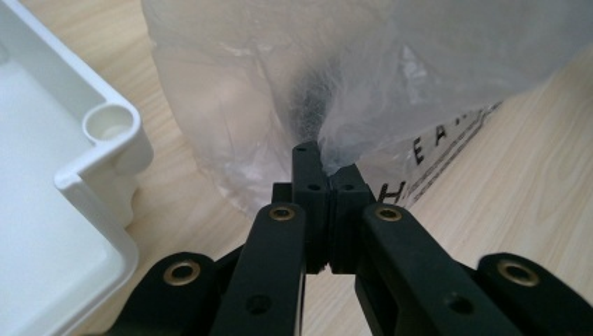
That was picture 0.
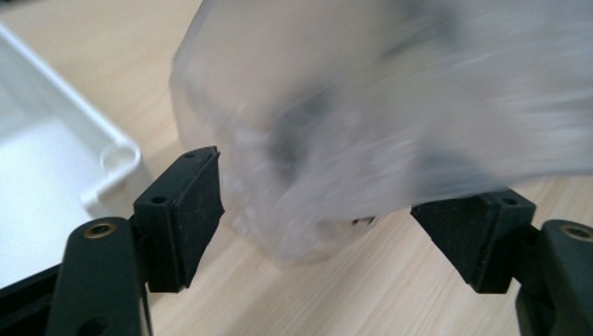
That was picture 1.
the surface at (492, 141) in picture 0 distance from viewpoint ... 241 millimeters
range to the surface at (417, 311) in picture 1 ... 193 millimeters
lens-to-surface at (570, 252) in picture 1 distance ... 61 millimeters
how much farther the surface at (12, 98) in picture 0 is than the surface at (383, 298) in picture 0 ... 121 millimeters
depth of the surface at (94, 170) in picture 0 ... 103 millimeters
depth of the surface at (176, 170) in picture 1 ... 87 millimeters
